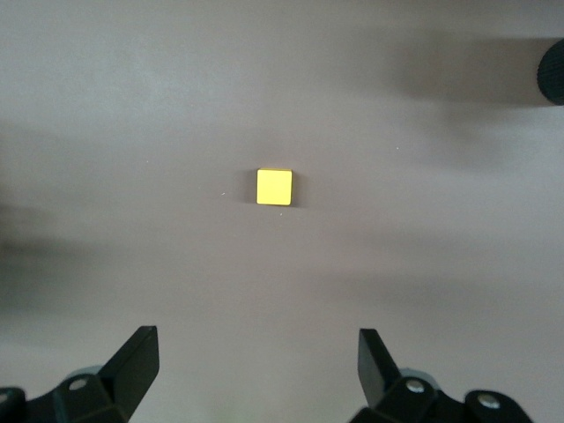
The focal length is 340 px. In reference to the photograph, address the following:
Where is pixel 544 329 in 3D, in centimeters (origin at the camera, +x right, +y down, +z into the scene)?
(45.3, 20.3, 58.9)

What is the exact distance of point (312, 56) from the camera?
1.680ft

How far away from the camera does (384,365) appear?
118 millimetres

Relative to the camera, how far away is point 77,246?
22.83 inches

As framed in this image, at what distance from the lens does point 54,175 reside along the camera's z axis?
21.93 inches

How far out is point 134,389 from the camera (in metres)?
0.128

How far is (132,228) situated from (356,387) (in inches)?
19.21

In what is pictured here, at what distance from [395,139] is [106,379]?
1.672 feet

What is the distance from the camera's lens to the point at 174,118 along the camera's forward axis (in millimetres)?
535

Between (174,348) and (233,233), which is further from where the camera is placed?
(174,348)

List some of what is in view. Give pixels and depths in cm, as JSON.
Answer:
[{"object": "block", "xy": [273, 186], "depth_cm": 50.3}]

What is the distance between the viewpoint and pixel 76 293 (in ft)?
1.960

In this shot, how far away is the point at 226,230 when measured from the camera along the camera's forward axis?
1.865ft

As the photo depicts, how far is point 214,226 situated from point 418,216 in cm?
33.5

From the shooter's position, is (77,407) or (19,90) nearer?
(77,407)

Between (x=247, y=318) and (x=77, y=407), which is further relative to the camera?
(x=247, y=318)

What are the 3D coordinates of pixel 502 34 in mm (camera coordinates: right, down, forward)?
(324, -264, 500)

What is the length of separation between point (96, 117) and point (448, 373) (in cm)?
74.3
